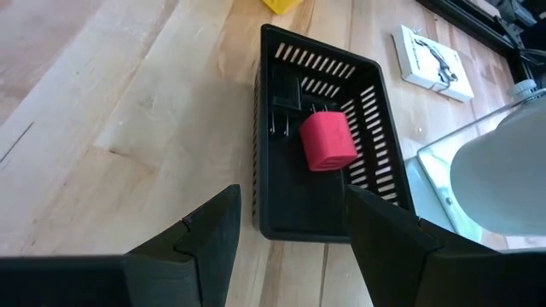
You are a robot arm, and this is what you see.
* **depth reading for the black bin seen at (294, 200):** 21.3 centimeters.
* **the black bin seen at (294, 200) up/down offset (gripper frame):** Down by 5.3 centimeters.
